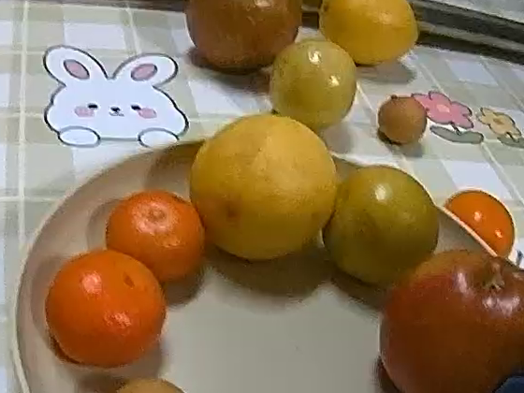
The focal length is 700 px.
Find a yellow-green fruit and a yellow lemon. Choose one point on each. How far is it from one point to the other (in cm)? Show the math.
Yellow-green fruit: at (384, 225), depth ≈ 25.5 cm
Yellow lemon: at (264, 183), depth ≈ 24.4 cm
Offset in the image plane ≈ 4.8 cm
Depth offset = 25.5 - 24.4 = 1.1 cm
Straight-line distance = sqrt(offset in the image plane^2 + depth offset^2) = sqrt(4.8^2 + 1.1^2) = 4.9 cm
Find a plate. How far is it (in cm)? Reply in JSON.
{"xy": [264, 343], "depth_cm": 25.3}
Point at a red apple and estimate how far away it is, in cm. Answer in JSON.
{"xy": [472, 318], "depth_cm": 21.0}
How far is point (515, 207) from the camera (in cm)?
35.6
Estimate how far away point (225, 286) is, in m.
0.27
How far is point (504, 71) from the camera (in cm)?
48.0
